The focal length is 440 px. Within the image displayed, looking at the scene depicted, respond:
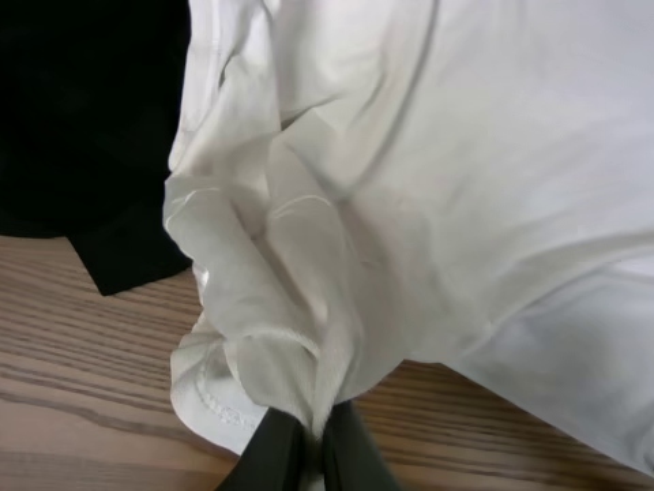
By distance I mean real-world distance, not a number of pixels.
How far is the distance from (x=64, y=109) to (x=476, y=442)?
391 mm

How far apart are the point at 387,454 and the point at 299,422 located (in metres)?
0.329

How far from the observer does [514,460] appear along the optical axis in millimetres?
380

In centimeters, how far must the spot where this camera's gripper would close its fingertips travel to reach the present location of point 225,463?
30.2

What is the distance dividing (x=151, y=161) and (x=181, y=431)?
211 mm

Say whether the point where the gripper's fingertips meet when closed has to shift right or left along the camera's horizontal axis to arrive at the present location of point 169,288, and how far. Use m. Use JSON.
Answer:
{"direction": "left", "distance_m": 0.115}

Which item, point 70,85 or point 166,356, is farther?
point 166,356

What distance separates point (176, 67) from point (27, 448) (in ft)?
1.002

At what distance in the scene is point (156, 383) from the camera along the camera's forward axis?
0.336 meters

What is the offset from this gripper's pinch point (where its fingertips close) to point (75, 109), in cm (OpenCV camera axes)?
(-14.5, -11.4, 16.0)

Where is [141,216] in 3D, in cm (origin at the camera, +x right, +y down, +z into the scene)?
(-12.0, -1.9, 28.1)

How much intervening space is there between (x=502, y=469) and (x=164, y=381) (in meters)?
0.292

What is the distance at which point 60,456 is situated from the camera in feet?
1.099

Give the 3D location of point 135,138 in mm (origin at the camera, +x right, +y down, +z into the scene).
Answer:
(-116, -65, 263)

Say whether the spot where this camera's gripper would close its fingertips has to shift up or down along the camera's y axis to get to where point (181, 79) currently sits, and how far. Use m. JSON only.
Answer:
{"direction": "up", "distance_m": 0.136}

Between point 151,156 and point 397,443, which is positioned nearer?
point 151,156

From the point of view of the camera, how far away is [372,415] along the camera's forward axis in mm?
360

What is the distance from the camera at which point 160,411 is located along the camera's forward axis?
13.35 inches

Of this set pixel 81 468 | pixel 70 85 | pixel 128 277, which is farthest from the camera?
pixel 81 468

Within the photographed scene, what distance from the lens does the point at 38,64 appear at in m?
0.249

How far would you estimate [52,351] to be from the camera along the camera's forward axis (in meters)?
0.324

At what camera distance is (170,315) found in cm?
33.1

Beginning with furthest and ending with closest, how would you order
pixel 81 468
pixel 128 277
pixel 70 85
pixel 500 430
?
pixel 500 430
pixel 81 468
pixel 128 277
pixel 70 85

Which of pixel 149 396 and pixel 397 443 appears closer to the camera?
pixel 149 396

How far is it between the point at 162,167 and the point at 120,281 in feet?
0.319

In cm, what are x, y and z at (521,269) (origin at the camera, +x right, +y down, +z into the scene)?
(14.5, 1.8, 33.4)

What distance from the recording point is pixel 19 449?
331mm
